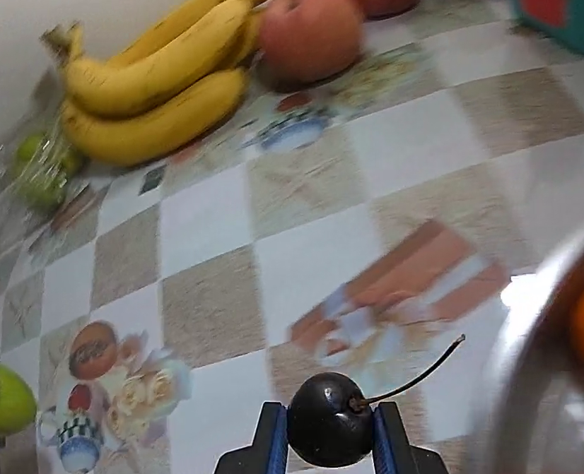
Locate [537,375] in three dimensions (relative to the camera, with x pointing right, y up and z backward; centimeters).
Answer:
(8.8, -4.7, -13.1)

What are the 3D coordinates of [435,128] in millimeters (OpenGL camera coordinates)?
(77, 62, -224)

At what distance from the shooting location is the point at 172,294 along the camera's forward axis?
0.808ft

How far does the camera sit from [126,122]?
1.018ft

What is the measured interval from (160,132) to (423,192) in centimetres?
19.3

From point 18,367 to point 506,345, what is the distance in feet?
1.13

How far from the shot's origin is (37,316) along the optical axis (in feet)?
1.00

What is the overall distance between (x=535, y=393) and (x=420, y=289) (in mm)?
70

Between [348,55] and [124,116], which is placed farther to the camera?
[124,116]

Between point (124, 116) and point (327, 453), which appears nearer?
point (327, 453)

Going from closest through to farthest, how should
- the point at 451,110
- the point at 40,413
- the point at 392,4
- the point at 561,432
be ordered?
the point at 561,432
the point at 451,110
the point at 40,413
the point at 392,4

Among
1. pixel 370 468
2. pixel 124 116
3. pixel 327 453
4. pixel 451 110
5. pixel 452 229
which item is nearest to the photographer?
pixel 327 453

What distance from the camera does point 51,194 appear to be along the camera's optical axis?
349 mm

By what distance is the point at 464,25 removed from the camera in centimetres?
26.3

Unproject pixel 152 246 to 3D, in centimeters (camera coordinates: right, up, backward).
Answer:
(-9.1, -0.4, -27.3)

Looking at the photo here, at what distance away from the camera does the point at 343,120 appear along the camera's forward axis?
0.26 metres

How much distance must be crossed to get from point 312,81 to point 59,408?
28.4 cm

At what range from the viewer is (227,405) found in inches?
7.80

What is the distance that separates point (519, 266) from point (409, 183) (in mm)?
71

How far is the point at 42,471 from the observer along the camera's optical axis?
0.23 m

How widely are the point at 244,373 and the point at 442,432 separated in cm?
9.9

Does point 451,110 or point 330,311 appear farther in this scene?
point 451,110

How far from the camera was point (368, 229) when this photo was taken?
0.21 m
